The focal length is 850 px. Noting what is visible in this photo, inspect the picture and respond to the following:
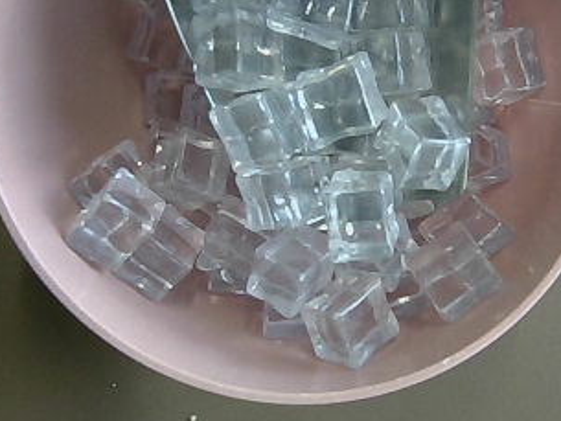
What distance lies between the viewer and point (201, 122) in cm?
30.4

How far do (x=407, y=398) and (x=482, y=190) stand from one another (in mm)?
101

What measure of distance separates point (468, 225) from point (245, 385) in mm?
93

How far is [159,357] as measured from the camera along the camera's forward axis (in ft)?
0.866

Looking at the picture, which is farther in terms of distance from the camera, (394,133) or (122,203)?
(122,203)

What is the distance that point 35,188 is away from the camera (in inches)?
10.94

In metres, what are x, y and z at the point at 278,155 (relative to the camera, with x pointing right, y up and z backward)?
(-0.001, 0.018, -0.271)

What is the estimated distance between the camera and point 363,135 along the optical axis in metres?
0.270

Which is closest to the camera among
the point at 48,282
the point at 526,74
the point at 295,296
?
the point at 48,282

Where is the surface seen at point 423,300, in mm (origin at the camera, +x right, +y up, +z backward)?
(49, -31, -289)

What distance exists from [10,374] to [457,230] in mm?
193

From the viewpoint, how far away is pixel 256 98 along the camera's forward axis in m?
0.270

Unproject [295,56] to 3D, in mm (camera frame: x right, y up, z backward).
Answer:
(5, 49, -269)

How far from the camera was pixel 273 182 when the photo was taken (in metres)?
0.273

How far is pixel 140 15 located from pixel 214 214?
0.273 feet

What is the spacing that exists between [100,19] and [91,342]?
13.2cm

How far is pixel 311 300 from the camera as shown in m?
0.282

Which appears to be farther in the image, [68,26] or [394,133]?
[68,26]

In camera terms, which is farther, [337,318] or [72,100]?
[72,100]

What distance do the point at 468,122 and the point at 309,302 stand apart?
79 mm

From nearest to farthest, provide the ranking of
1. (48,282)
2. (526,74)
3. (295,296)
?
(48,282), (295,296), (526,74)

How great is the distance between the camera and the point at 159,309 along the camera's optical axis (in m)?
0.296

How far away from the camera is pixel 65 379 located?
357 mm
